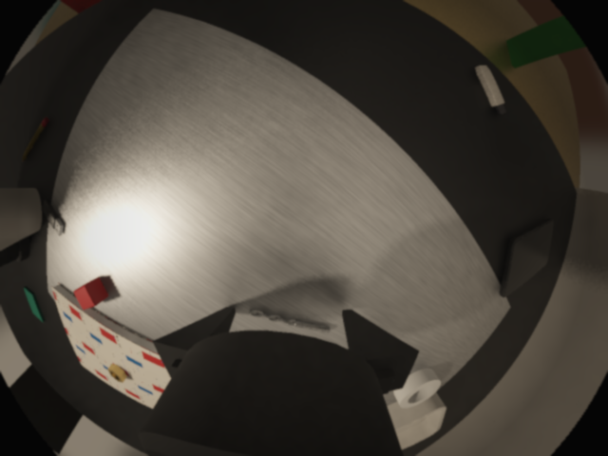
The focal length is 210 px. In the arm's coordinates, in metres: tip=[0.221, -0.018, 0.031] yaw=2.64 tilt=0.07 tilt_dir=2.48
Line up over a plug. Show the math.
Plug: pixel (490, 88)
Where the gripper would land: (287, 310)
Gap right in the image ≈ 0.171 m
Gap up in the image ≈ 0.177 m
Image right, in the arm's axes = (cos(yaw), sin(yaw)) = (cos(2.64), sin(2.64)) = (-0.877, 0.481)
Image up, in the arm's axes = (-sin(yaw), cos(yaw)) = (-0.481, -0.877)
Move = gap right × image right + gap up × image up = 0.171 × (-0.877, 0.481) + 0.177 × (-0.481, -0.877) = (-0.235, -0.073) m
Target = tip + move = (0.221, -0.018) + (-0.235, -0.073) = (-0.014, -0.091) m
Length of the move = √((-0.235)² + (-0.073)²) = 0.246 m
Already lined up (within 0.02 m)? 0.246 ≥ 0.02, so no
